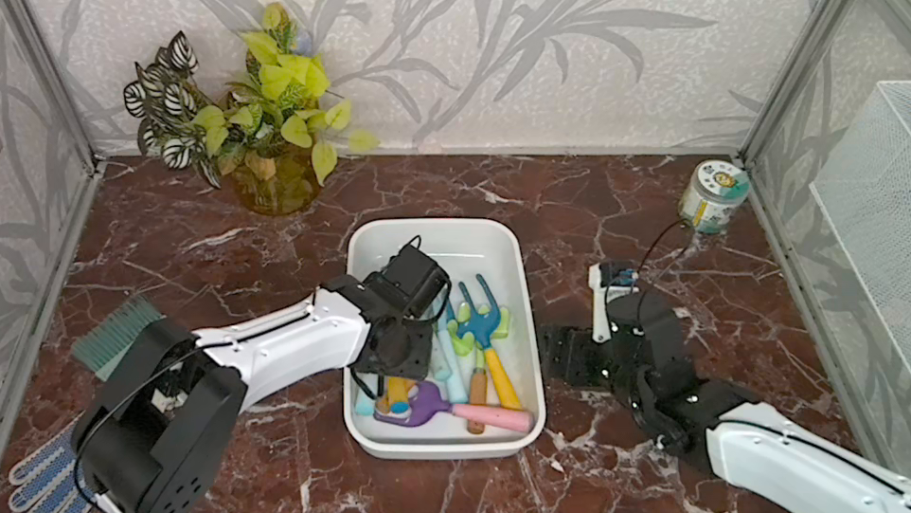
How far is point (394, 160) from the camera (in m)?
1.230
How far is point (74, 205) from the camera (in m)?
1.225
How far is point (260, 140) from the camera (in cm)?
102.4
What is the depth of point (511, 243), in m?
1.018
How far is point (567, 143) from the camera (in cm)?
126.9
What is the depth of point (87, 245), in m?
1.110
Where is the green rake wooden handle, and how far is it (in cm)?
(465, 339), 97.1 cm
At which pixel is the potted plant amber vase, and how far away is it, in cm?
(268, 140), 101.5 cm
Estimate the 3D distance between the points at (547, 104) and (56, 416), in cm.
89.3
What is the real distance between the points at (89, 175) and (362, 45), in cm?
55.1
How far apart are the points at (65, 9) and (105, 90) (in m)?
0.151
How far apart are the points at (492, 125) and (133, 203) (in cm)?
62.9
